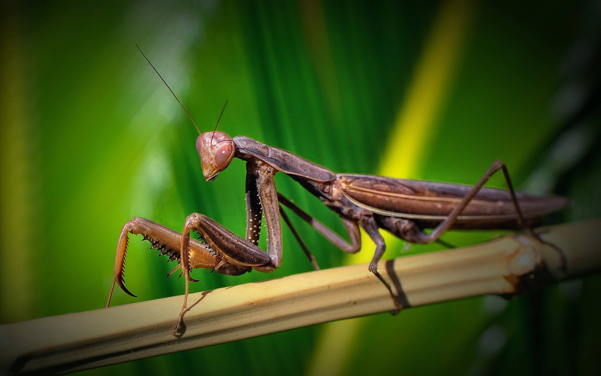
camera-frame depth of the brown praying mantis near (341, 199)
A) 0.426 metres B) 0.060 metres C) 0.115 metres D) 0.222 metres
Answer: B)
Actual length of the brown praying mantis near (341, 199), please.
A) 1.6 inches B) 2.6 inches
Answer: B)
